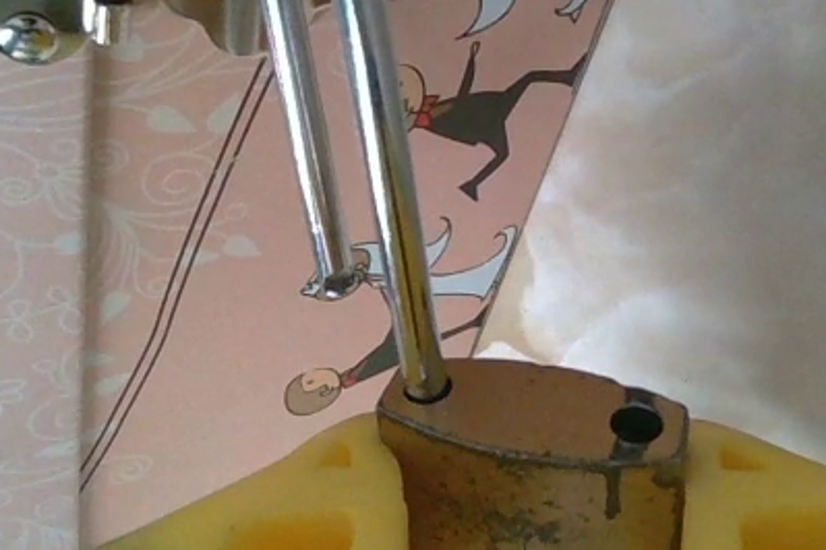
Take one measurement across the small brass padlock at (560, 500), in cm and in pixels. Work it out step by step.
Physical span ≈ 2.6 cm
Endpoints: (405, 485), (681, 513)
Span in pixels = √((681 − 405)² + (513 − 485)²) = 277 px
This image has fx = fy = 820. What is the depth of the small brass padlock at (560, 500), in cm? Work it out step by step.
Distance from the camera = focal length × physical span ÷ span in pixels = 820 × 2.6 ÷ 277 = 7.7 cm
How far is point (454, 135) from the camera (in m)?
0.13
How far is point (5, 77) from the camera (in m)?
0.09
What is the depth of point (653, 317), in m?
0.12
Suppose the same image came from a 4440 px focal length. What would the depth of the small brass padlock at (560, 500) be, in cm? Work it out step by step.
Distance from the camera = focal length × physical span ÷ span in pixels = 4440 × 2.6 ÷ 277 = 41.7 cm
